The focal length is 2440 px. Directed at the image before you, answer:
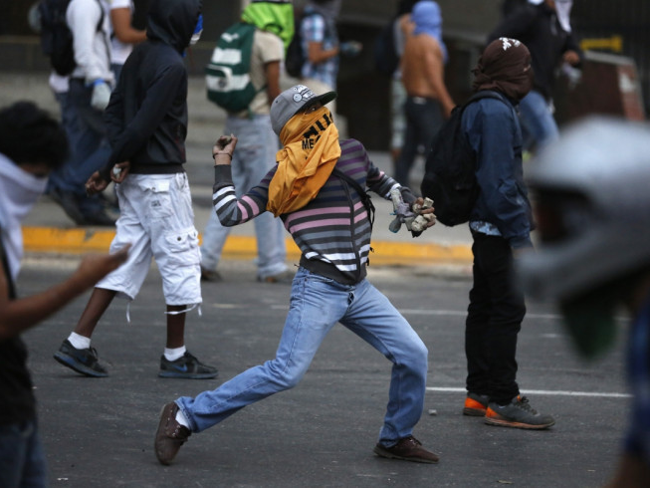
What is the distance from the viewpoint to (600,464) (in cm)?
1065

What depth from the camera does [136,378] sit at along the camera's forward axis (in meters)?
13.0

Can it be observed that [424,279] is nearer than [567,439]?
No

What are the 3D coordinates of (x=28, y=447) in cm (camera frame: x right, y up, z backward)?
(-77, -53, -633)

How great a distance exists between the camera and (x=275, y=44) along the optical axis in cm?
1835

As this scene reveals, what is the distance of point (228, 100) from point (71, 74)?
298cm

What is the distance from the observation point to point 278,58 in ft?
60.2

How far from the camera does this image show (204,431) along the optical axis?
1131 centimetres

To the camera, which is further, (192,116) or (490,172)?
(192,116)

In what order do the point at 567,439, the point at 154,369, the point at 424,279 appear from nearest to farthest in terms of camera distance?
the point at 567,439 < the point at 154,369 < the point at 424,279

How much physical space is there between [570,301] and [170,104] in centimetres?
839

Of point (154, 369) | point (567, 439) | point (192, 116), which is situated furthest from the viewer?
point (192, 116)

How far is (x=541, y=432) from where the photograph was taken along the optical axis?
11697 millimetres

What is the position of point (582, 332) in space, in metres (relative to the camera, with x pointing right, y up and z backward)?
(0.49, -0.17, -4.61)

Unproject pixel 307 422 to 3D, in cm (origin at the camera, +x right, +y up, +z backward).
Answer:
(-9, -85, -1166)

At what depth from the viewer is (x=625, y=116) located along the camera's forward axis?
27.7m

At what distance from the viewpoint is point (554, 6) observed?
21.0 meters

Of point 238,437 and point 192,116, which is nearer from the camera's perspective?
point 238,437

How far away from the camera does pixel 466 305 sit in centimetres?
1795

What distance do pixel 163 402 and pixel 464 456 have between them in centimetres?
192

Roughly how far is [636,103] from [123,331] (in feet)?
46.5

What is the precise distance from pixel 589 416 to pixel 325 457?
2.16 metres

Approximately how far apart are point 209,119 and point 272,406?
17855 millimetres
